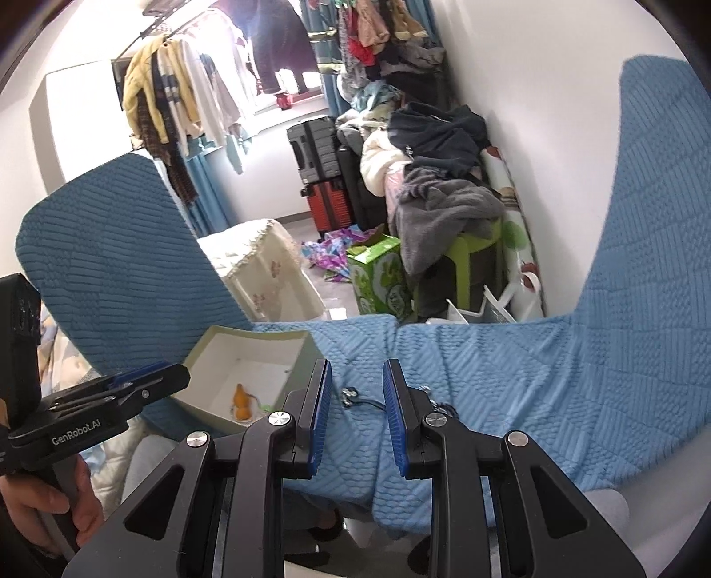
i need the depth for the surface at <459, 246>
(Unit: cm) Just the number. 68.7
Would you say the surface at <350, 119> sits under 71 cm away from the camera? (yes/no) No.
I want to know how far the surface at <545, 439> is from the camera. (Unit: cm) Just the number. 27.5
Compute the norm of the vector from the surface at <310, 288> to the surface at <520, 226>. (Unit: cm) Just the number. 76.9
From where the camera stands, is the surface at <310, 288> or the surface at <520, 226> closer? surface at <520, 226>
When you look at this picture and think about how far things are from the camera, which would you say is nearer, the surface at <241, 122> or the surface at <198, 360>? surface at <198, 360>
